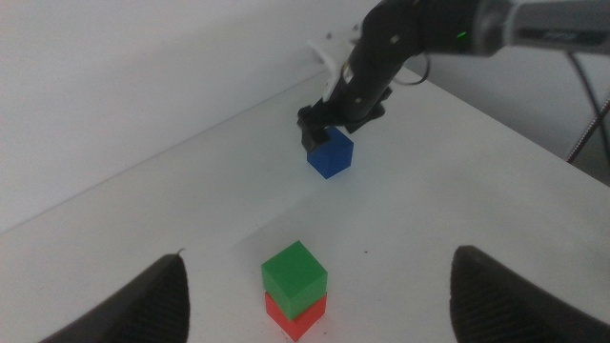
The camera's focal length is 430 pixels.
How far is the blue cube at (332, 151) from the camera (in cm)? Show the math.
Physical size ≈ 6.8 cm
Edge pixels: (316, 169), (347, 137)
Size in pixels = √((347 - 316)² + (169 - 137)²) = 45 px
Distance from the camera = focal length · physical size / size in pixels = 430 · 6.8 / 45 = 65.0 cm
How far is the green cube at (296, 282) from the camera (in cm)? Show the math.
Physical size ≈ 6.6 cm
Edge pixels: (276, 255), (313, 303)
Size in pixels = √((313 - 276)² + (303 - 255)²) = 61 px
Distance from the camera = focal length · physical size / size in pixels = 430 · 6.6 / 61 = 46.5 cm
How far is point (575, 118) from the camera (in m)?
0.796
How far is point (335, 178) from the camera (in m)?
0.654
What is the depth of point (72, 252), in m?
0.581
